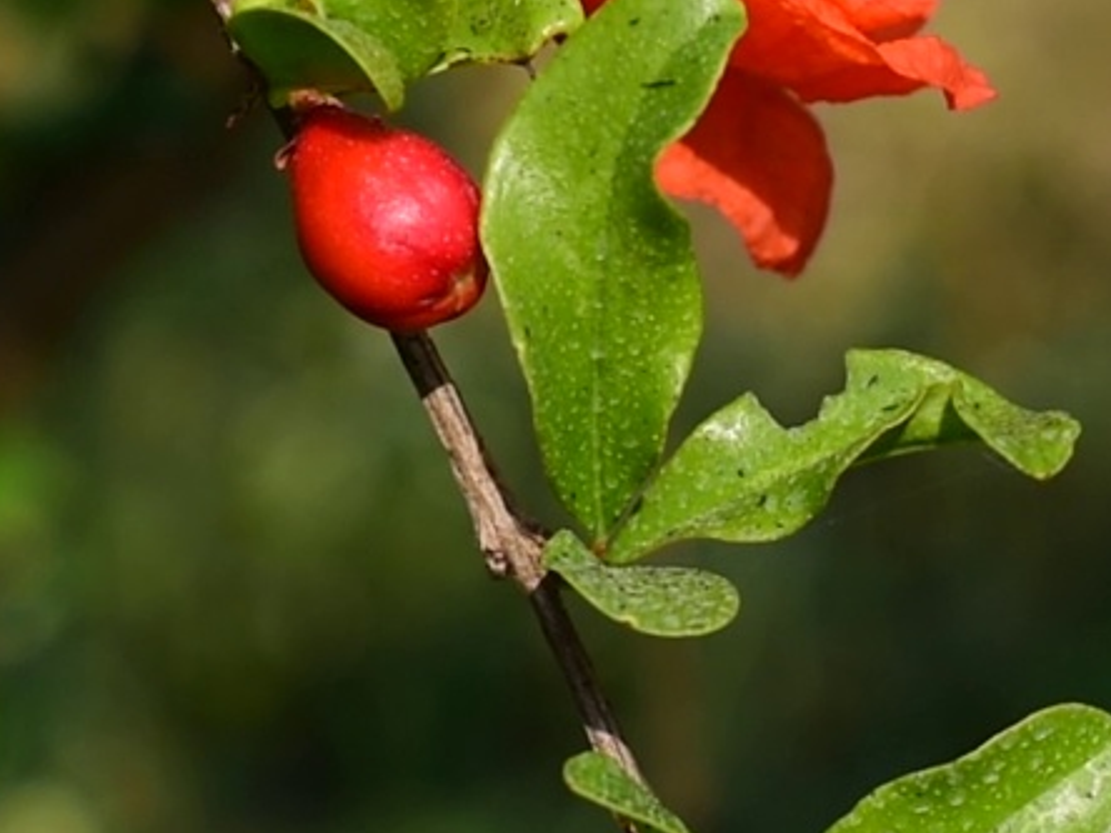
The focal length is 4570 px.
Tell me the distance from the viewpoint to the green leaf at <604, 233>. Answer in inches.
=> Somewhere near 11 inches.
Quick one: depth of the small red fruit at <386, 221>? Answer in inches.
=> It's about 11 inches away.
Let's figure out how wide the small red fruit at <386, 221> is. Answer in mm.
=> Just about 11 millimeters.
